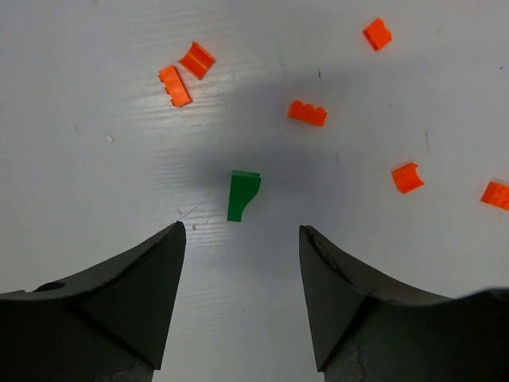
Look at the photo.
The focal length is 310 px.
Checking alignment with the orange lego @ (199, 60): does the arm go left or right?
Left
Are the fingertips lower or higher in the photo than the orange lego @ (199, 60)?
Lower
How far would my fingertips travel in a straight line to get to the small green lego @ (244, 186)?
6 centimetres
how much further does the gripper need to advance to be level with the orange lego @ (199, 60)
10 centimetres
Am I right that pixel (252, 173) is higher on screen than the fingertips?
Yes
